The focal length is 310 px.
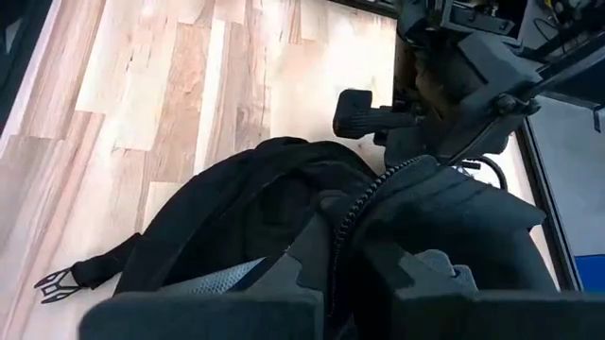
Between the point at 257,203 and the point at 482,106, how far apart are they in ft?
0.787

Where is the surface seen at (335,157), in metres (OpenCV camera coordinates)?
(0.038, -0.018, 0.371)

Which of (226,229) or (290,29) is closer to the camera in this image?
(226,229)

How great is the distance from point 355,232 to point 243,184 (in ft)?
0.885

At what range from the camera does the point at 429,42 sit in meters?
0.247

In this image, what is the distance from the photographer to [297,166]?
354mm

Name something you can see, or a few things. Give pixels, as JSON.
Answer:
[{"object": "zipper", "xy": [364, 204]}]

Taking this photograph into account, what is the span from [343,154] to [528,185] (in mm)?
367

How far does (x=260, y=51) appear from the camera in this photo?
0.434 meters

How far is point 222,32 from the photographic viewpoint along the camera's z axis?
0.425m

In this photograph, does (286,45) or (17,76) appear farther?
(286,45)

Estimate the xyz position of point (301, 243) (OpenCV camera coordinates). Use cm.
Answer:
(-0.1, 1.9, 8.1)

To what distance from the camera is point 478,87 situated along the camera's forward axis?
0.683 feet

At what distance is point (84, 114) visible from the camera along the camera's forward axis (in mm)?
332

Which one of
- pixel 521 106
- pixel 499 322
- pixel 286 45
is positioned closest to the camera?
pixel 499 322

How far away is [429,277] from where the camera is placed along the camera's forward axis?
6.3 centimetres

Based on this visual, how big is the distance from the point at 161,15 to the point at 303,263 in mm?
446

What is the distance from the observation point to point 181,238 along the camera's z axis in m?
0.300
